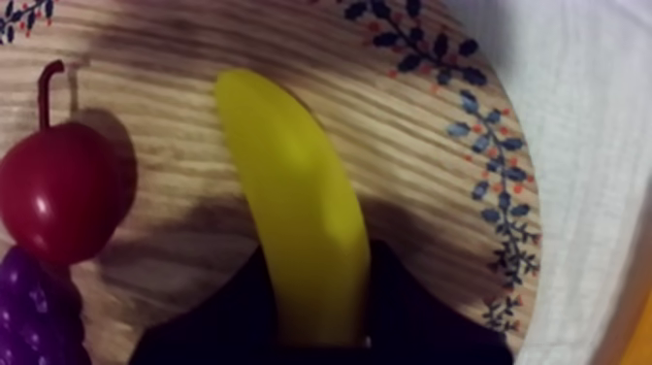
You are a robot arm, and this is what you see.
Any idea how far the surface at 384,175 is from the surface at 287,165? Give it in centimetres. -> Approximately 3.4cm.
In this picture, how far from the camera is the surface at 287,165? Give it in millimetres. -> Approximately 108mm.
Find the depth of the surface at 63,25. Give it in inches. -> Approximately 4.2in.
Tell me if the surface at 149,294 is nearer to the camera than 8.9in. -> Yep.
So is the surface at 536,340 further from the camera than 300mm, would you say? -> Nope.
